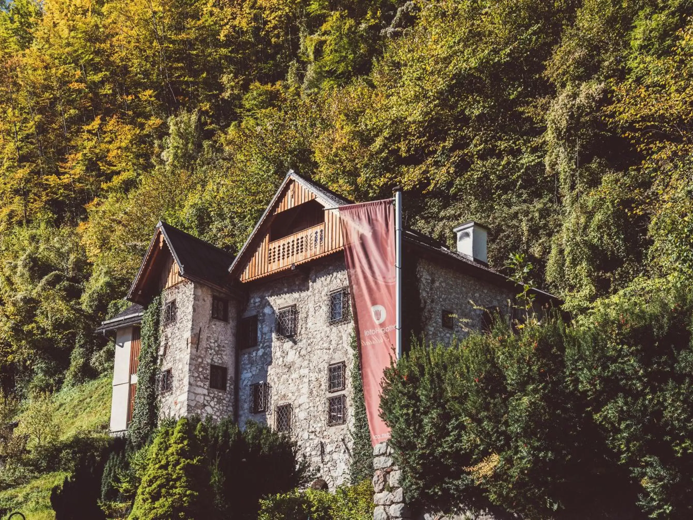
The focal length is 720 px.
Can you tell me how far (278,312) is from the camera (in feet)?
89.7

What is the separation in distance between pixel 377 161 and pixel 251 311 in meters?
11.4

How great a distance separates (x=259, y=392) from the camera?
2686 cm

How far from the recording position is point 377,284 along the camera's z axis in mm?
18369

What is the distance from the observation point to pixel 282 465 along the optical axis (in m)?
20.9

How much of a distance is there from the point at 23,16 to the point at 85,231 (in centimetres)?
3312

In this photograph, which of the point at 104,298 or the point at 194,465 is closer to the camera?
the point at 194,465

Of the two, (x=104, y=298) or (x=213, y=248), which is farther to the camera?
(x=104, y=298)

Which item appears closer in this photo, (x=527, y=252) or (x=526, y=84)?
(x=527, y=252)

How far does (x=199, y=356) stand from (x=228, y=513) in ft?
30.7

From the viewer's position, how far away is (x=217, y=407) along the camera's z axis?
2690 cm

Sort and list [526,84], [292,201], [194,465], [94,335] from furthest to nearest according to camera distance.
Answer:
[94,335] → [526,84] → [292,201] → [194,465]

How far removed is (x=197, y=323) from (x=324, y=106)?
64.4ft

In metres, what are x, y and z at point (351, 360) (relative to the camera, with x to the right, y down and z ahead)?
(0.18, 3.34, 23.91)

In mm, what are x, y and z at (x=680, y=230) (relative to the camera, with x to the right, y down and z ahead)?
(9534, -850, 20576)

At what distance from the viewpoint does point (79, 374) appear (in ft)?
141

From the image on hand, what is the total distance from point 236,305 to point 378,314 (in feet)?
40.2

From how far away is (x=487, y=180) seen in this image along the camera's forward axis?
1276 inches

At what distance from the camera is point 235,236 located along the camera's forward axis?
39403 mm

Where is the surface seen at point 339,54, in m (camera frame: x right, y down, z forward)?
(-0.49, -14.35, 50.15)

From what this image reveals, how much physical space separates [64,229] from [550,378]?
4929cm

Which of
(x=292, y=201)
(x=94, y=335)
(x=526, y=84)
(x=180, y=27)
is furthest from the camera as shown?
(x=180, y=27)

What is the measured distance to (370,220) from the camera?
753 inches
